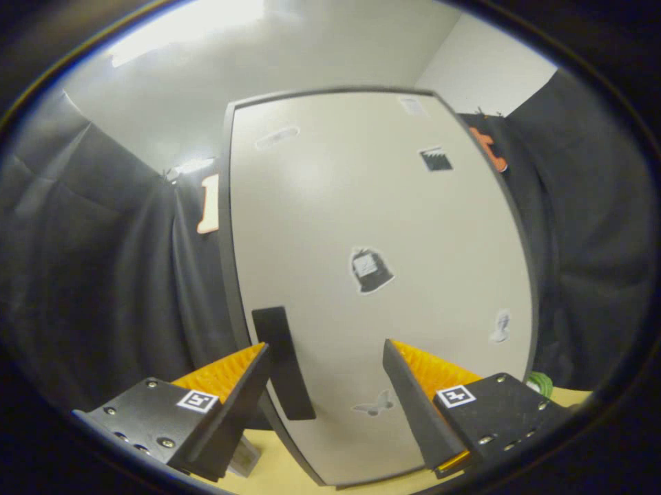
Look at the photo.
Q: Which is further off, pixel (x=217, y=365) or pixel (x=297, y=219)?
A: pixel (x=297, y=219)
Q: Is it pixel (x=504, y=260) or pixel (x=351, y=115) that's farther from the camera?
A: pixel (x=351, y=115)
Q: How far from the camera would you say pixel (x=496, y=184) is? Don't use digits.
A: twenty-two centimetres
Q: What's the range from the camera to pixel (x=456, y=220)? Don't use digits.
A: twenty centimetres
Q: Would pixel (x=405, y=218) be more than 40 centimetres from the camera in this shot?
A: no
